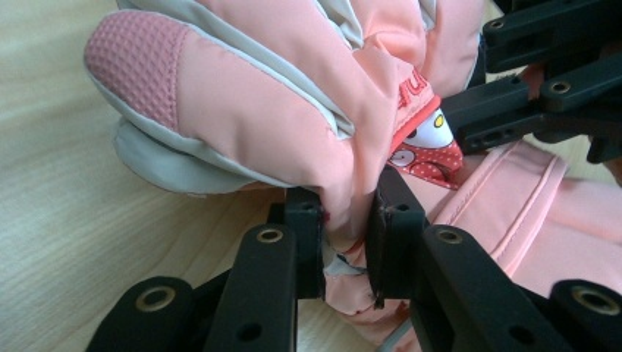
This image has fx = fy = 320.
Report the depth value at the surface at (60, 283). A rough figure will do. Tell me briefly.
=> 11 cm or so.
Estimate the distance between the camera and the glove at pixel (279, 110). A rough figure will do. Tell me briefly.
=> Around 7 cm.
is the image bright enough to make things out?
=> Yes, bright enough
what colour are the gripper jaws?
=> Black
Which lies at the greater depth: the surface at (13, 222) or the surface at (207, 66)? Tell me briefly.
=> Farther: the surface at (13, 222)
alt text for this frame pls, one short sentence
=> Black gripper jaws pinching a padded pink and grey glove on a light wood-look surface.
